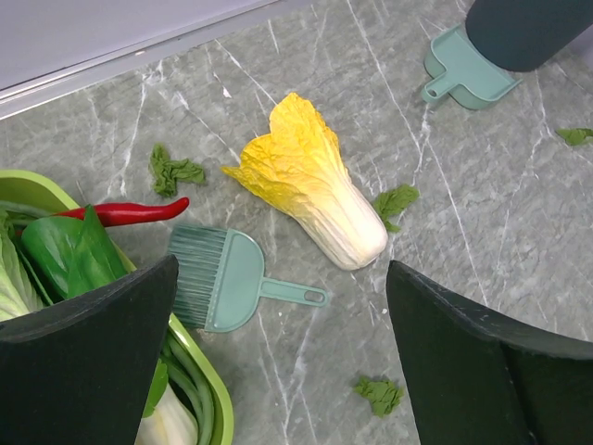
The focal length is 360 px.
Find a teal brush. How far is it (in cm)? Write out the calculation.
Pixel: (220, 282)
Edges: (242, 324), (251, 239)
Size in pixels = √((251 - 242)² + (324 - 239)²) = 85 px
Actual size ≈ 10.1 cm
Distance from the camera = focal length × actual size / size in pixels = 360 × 10.1 / 85 = 42.8 cm
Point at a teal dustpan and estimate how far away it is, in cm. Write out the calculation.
Pixel: (464, 74)
Edges: (431, 51), (487, 105)
Size in pixels = √((487 - 431)² + (105 - 51)²) = 78 px
Actual size ≈ 12.4 cm
Distance from the camera = focal length × actual size / size in pixels = 360 × 12.4 / 78 = 57.2 cm
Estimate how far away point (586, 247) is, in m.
0.519
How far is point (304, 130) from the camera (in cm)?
38.1
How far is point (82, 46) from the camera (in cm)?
46.1
